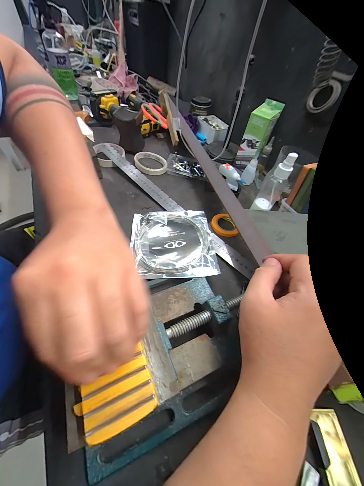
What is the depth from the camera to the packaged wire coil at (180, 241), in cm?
32.1
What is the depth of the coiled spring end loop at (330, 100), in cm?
34.2
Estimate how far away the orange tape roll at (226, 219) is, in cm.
37.2
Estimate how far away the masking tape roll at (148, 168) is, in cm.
47.7
